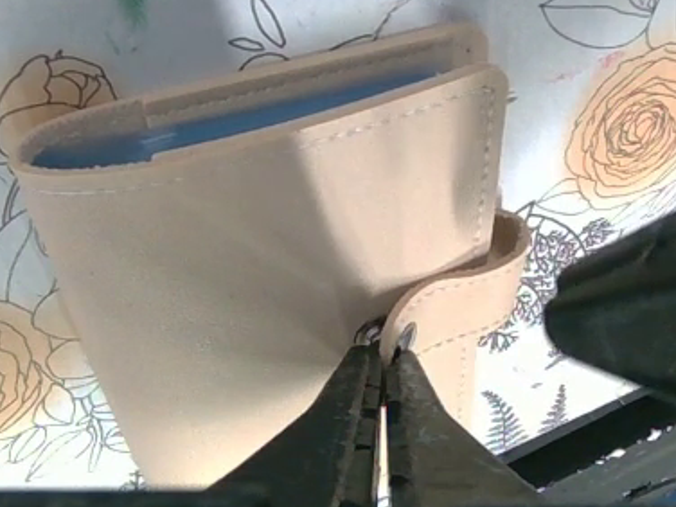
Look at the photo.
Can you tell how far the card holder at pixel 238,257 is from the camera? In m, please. 0.12 meters.
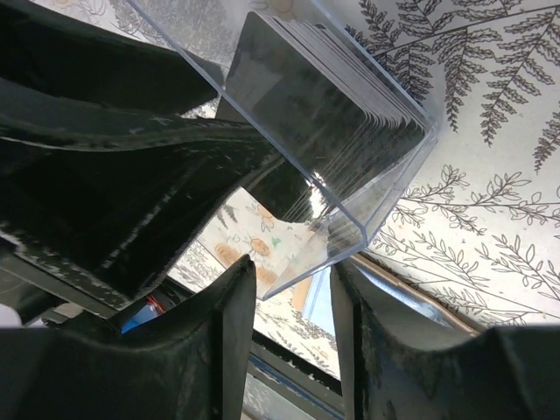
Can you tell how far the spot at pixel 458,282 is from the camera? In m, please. 0.18 meters.
